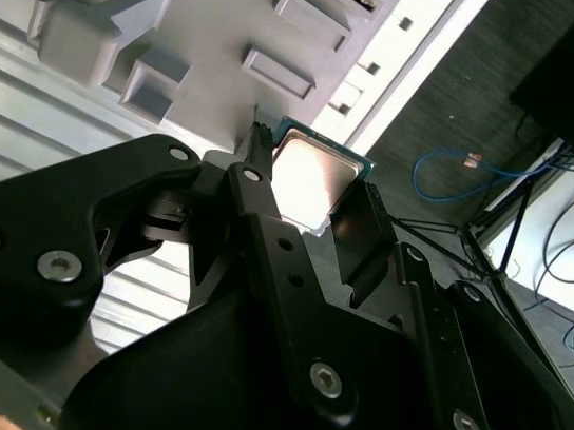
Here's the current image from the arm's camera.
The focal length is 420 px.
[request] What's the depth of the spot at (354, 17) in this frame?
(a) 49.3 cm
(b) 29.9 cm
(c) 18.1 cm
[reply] (b)
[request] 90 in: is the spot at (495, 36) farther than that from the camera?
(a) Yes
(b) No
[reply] (b)
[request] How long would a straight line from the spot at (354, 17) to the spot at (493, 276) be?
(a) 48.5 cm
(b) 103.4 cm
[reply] (b)
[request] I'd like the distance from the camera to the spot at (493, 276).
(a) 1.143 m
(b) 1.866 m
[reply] (a)
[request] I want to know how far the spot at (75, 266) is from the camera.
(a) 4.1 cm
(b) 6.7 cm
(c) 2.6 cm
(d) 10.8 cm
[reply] (b)
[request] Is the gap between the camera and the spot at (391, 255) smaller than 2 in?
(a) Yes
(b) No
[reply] (b)
